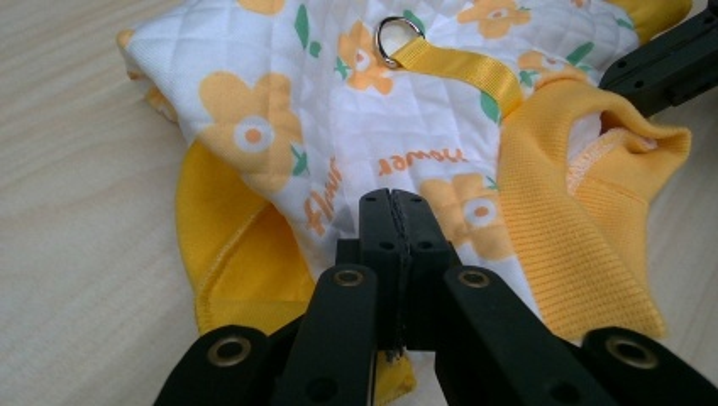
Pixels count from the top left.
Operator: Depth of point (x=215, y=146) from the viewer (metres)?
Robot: 0.080
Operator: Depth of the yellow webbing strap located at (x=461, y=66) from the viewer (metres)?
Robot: 0.125
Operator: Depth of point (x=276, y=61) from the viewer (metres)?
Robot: 0.091
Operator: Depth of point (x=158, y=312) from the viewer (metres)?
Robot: 0.105
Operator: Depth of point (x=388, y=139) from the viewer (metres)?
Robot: 0.109
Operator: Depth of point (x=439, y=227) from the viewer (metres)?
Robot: 0.084
